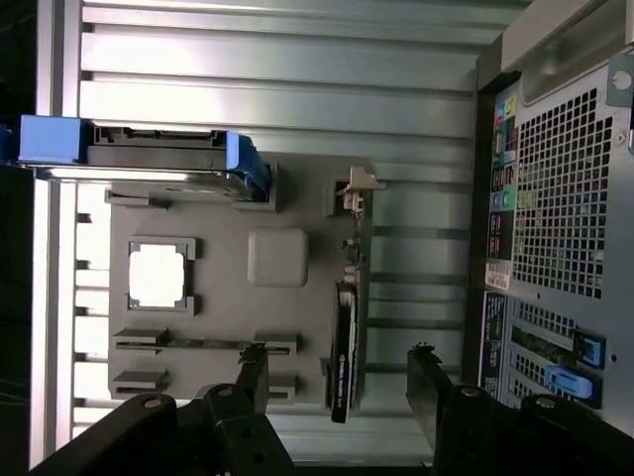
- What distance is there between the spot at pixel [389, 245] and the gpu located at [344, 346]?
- Approximately 11.3 cm.
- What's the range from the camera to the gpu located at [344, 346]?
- Approximately 25.7 cm.
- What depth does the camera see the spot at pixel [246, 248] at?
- Approximately 32.8 cm.
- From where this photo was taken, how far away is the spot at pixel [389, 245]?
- Approximately 33.6 cm.
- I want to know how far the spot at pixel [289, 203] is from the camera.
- Approximately 32.8 cm.
